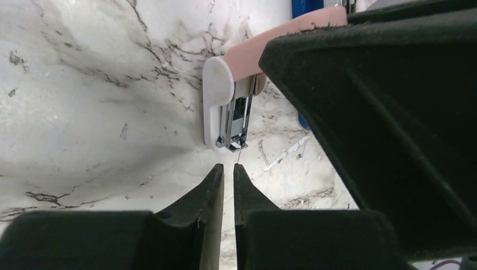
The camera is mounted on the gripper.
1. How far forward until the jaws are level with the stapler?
1.7 centimeters
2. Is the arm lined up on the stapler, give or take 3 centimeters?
no
